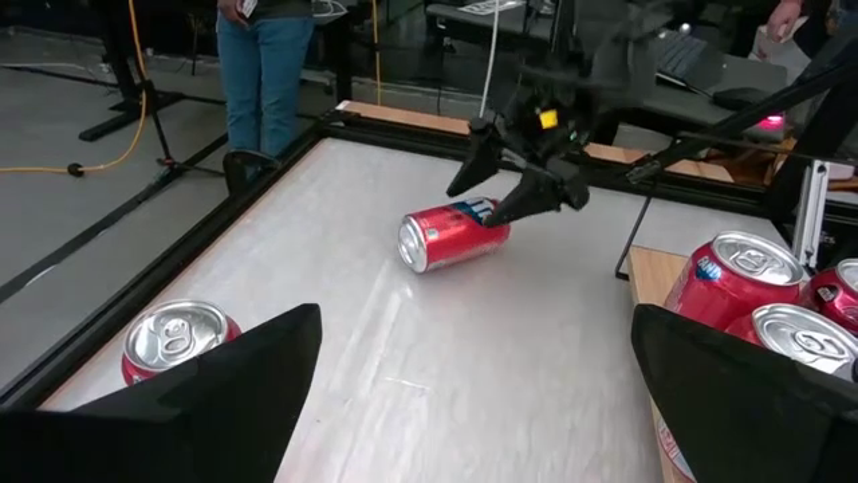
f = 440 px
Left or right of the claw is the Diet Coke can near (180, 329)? left
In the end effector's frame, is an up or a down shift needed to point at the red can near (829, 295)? down
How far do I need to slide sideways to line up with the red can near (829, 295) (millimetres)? 241 right
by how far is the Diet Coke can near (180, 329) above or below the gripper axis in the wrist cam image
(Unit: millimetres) 74 down
